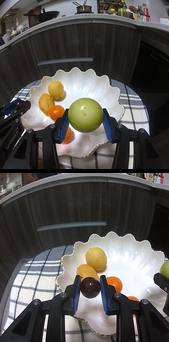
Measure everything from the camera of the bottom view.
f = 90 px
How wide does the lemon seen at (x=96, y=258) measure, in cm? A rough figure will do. about 5cm
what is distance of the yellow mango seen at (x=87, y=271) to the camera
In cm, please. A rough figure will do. about 21cm
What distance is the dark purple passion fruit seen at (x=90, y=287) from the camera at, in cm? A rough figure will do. about 10cm
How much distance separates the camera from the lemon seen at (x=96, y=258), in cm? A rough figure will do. about 23cm
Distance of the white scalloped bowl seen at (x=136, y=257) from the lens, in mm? about 267mm
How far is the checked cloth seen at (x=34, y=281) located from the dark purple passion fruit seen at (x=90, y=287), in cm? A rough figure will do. about 22cm
